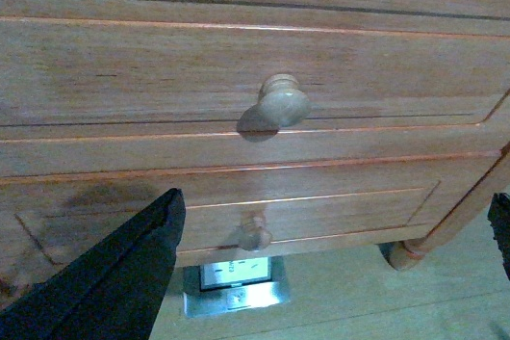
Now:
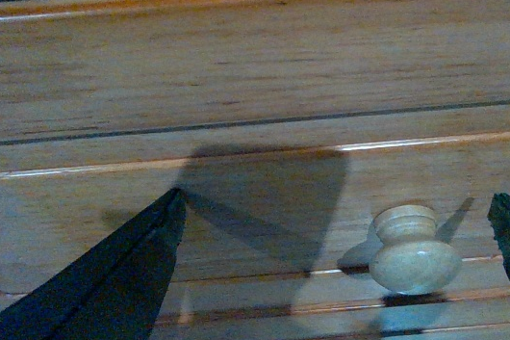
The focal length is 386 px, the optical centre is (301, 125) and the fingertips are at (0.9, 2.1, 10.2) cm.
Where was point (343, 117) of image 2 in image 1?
[247, 4]
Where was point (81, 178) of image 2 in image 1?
[78, 27]
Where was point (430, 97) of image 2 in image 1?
out of view
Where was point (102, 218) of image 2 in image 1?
[79, 63]
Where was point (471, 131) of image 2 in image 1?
[318, 25]
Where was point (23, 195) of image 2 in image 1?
[30, 36]
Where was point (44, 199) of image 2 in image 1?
[44, 42]
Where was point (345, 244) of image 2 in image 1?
[243, 105]
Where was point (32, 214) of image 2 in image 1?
[29, 54]
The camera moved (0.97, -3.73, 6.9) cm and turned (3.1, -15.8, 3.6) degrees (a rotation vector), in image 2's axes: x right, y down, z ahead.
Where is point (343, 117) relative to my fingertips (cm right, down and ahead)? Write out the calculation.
Same point in image 1: (247, 4)
Lens distortion: small
Without the rotation = (247, 4) rotated by (-3.1, 15.8, -3.6) degrees = (347, 27)
Disparity in y = 27 - 117 = -90 px
Pixels from centre = 27 - 125 = -98 px
Depth = (focal length × move down - pixels from centre × move ahead) / disparity = (386 × (-3.73) - (-98) × 6.9) / (-90) = (-1439.78 - (-676.2)) / (-90) = -763.58 / (-90) = 8.5 cm
Right of the camera = (x - centre x) × depth / focal length = (343 - 301) × 8.5 / 386 = 0.9 cm
Down from the camera = (y - centre y) × depth / focal length = (117 - 125) × 8.5 / 386 = -0.2 cm
From the fingertips = (right, down, depth) - fingertips = (0.9, -0.2, 8.5) - (0.9, 2.1, 10.2) = (0.0, -2.3, -1.7) cm
Between the fingers? no
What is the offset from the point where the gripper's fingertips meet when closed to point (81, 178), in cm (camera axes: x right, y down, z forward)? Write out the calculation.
Same point in image 1: (78, 27)
Lens distortion: small
Without the rotation = (78, 27) rotated by (-3.1, 15.8, -3.6) degrees = (200, 68)
Disparity in x = 200 - 81 = 119 px
Pixels from centre = 200 - 301 = -101 px
Depth = (focal length × move right - pixels from centre × move ahead) / disparity = (386 × 0.97 - (-101) × 6.9) / 119 = (374.42 - (-696.9)) / 119 = 1071.32 / 119 = 9.0 cm
Right of the camera = (x - centre x) × depth / focal length = (81 - 301) × 9.0 / 386 = -5.1 cm
Down from the camera = (y - centre y) × depth / focal length = (178 - 125) × 9.0 / 386 = 1.2 cm
From the fingertips = (right, down, depth) - fingertips = (-5.1, 1.2, 9.0) - (0.9, 2.1, 10.2) = (-6.0, -0.9, -1.2) cm
Between the fingers? no
